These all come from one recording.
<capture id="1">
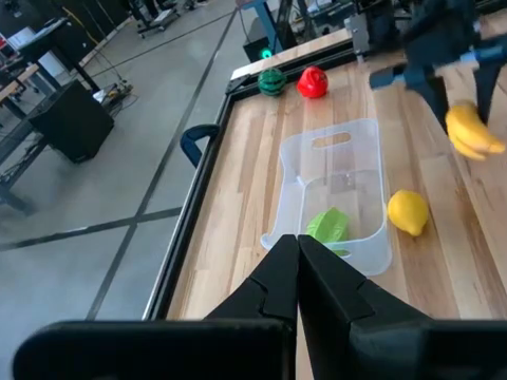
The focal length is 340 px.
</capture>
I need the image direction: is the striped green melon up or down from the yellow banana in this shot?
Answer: up
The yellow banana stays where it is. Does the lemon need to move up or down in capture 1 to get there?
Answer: up
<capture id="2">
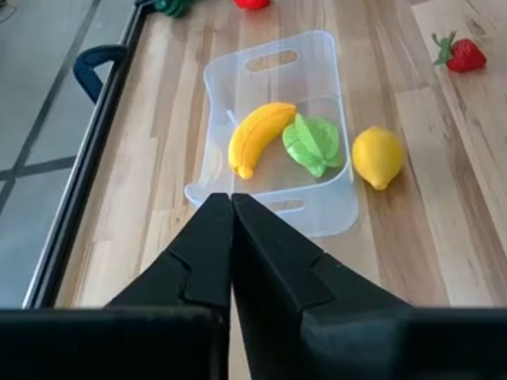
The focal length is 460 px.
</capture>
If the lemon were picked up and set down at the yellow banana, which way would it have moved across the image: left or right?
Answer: left
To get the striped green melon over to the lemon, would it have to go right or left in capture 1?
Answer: right
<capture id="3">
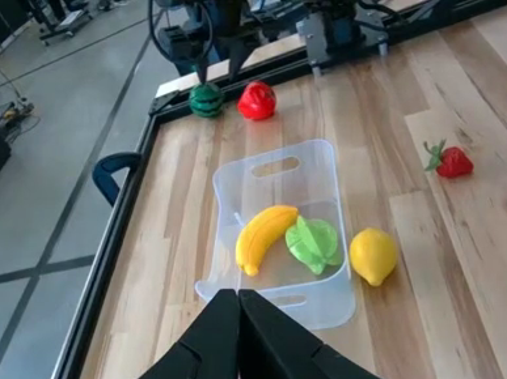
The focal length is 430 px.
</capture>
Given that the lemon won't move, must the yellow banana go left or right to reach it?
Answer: right
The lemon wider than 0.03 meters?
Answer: yes
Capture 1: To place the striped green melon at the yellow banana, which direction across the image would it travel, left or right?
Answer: right
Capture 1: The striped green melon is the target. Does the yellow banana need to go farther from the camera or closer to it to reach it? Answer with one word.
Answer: farther
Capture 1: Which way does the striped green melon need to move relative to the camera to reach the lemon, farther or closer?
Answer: closer
